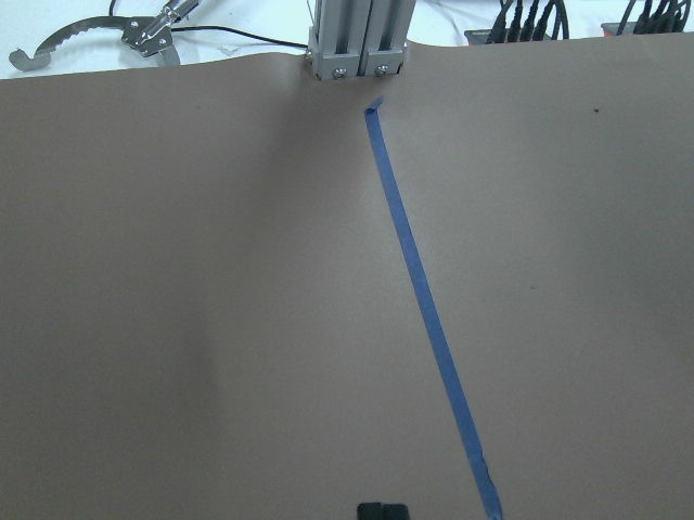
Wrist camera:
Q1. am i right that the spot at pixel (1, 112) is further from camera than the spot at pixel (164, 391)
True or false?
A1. true

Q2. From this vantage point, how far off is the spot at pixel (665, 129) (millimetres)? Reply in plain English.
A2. Close to 403 mm.

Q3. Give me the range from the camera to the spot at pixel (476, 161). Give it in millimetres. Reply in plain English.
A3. 366 mm or so.

